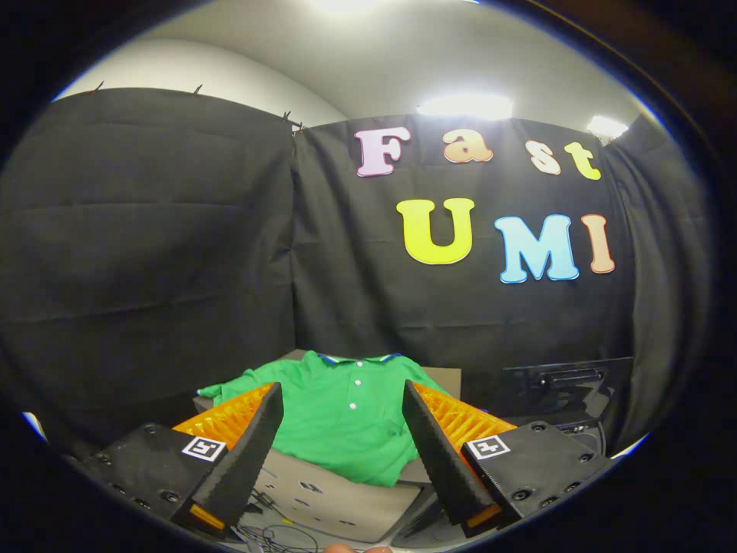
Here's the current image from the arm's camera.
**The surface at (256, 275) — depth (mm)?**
885 millimetres

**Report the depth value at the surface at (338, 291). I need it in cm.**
102.2 centimetres

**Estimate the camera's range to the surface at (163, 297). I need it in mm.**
589 millimetres

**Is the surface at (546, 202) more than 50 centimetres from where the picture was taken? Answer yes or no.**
yes

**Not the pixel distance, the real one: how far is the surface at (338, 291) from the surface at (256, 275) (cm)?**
33.6 centimetres

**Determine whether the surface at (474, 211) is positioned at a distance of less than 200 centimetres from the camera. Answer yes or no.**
yes

